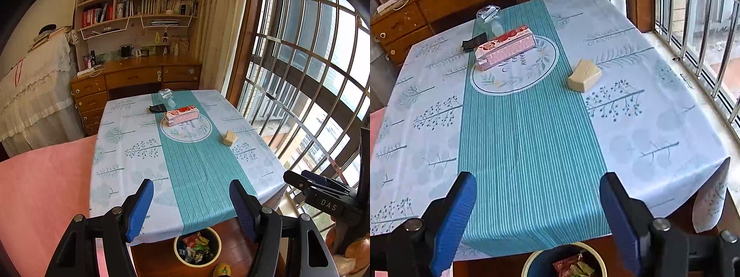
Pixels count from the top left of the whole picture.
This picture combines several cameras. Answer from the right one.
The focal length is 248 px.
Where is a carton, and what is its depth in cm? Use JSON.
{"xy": [585, 74], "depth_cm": 41.1}
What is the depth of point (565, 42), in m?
0.525
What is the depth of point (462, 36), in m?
0.681
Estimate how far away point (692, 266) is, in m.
0.061
